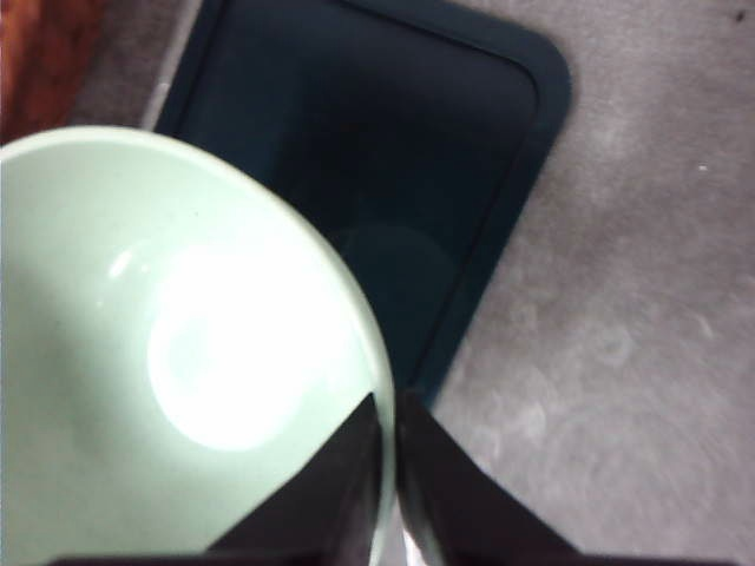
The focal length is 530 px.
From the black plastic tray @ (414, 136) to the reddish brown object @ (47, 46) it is 0.157 m.
